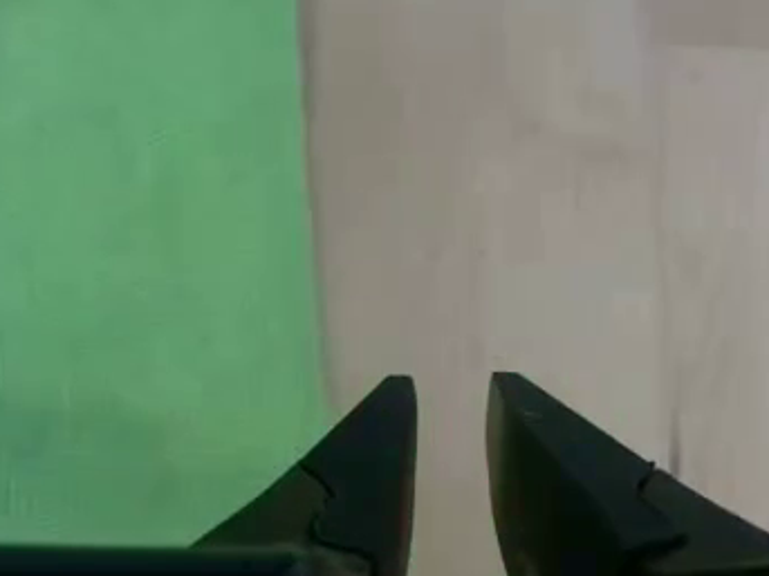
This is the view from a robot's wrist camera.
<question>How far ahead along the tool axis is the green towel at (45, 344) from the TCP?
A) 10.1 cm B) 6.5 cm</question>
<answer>B</answer>
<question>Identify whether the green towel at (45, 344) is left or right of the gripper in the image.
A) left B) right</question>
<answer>A</answer>
